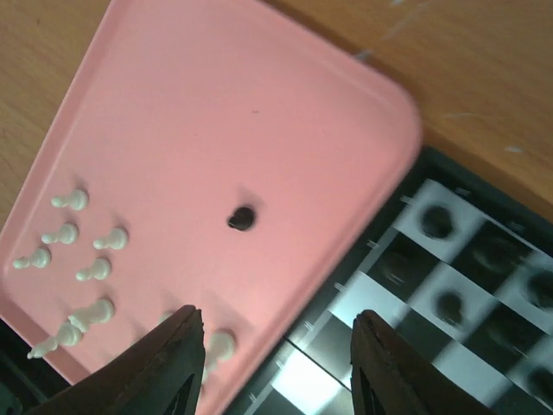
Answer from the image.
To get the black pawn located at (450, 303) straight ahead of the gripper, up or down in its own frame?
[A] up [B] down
[B]
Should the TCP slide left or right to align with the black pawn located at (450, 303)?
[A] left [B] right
[B]
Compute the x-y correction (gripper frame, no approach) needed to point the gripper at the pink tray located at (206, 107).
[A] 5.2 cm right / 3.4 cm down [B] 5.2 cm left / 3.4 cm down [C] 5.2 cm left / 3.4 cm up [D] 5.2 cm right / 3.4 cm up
[C]
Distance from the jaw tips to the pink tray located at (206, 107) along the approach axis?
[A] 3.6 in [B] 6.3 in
[B]
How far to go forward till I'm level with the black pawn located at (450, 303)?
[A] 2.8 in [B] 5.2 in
[A]
